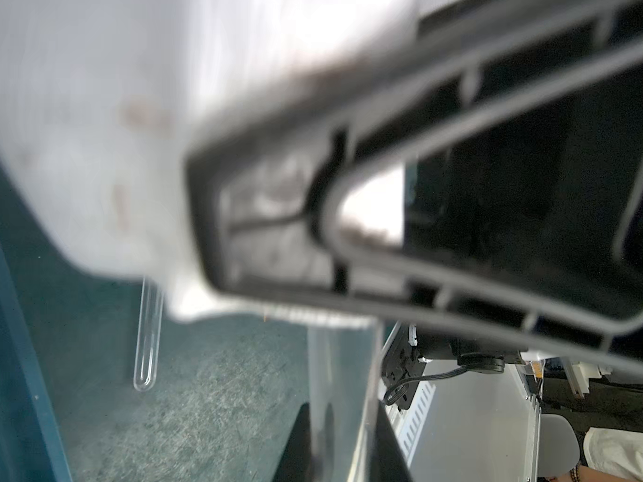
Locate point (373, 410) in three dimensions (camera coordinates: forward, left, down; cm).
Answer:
(7.9, -1.3, 4.1)

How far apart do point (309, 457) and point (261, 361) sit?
0.753 ft

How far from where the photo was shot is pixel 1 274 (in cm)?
14.5

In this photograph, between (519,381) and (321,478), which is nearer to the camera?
(321,478)

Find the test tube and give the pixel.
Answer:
(341, 393)

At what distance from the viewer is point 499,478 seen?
0.557 m

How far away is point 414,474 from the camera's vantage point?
0.396 meters

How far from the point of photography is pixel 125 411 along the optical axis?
8.53 inches

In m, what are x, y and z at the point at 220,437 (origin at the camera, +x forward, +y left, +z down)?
(0.253, 0.079, 0.146)

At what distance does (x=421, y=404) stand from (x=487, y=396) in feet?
0.810

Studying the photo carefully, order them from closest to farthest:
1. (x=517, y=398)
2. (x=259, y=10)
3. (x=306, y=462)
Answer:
(x=259, y=10) → (x=306, y=462) → (x=517, y=398)

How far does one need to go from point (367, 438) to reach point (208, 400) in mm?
215

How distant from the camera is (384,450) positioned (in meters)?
0.073

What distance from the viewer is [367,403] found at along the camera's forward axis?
77 millimetres

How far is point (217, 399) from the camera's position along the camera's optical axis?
257 mm

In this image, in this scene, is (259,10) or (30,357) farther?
(30,357)

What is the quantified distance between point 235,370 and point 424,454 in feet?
1.018

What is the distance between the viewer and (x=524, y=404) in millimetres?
722
